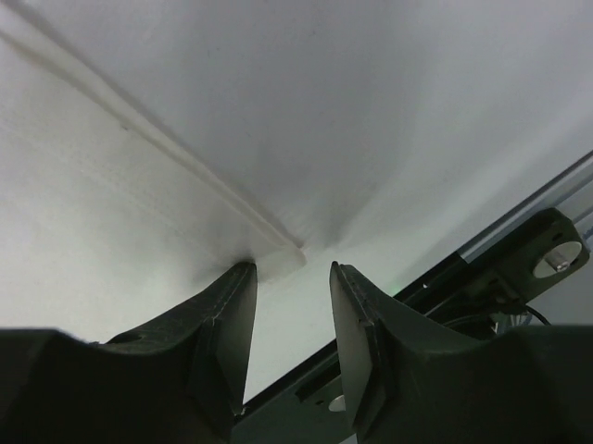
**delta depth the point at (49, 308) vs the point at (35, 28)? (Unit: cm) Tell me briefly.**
Approximately 5.5 cm.

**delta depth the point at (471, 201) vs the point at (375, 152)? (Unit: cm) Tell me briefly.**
Approximately 3.1 cm.

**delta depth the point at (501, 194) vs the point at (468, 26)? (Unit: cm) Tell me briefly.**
Approximately 5.5 cm.

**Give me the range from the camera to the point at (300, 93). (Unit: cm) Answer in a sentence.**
It's 10.8 cm away.

